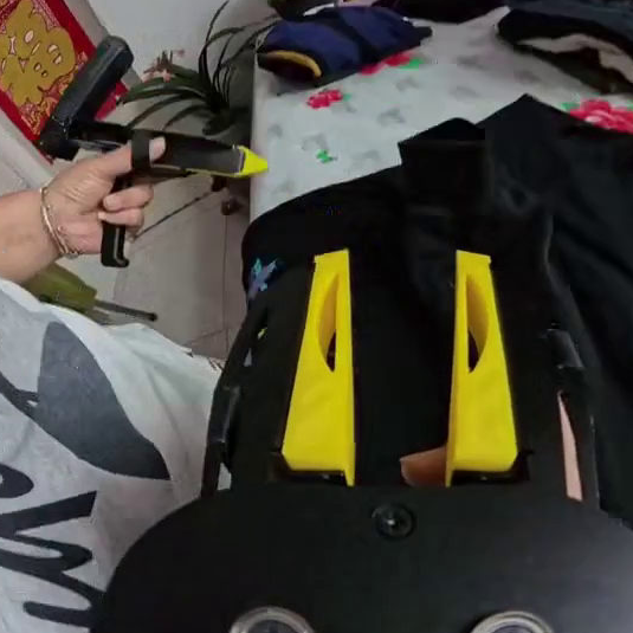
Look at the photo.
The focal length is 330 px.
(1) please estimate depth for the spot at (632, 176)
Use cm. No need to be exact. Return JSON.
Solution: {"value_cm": 24}
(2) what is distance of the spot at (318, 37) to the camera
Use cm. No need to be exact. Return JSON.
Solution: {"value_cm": 52}
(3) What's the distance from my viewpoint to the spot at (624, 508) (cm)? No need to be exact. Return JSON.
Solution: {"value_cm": 14}
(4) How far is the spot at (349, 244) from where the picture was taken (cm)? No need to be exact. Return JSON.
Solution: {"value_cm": 34}
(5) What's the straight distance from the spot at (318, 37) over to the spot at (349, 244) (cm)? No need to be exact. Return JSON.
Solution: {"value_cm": 52}
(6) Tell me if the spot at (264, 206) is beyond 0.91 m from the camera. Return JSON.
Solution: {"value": false}
